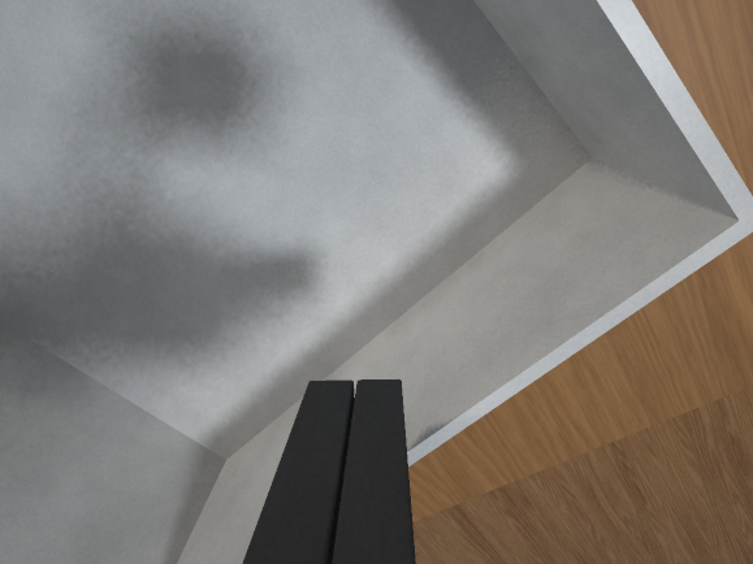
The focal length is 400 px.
the bin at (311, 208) L/R of the fingertips: left
the spot at (340, 304) lateral position vs fingertips (centimeters; count right as positive): -1.8
fingertips to the bin along approach axis (centimeters): 8.8
the spot at (354, 376) left-right relation to gripper: left
forward reach from the fingertips to the spot at (340, 304) (centimeters): 8.8
the spot at (464, 495) lateral side relative to the gripper: right
the spot at (464, 495) depth estimate (centimeters): 23.8
forward distance from the fingertips along the gripper's axis to the spot at (354, 376) (centimeters): 7.0
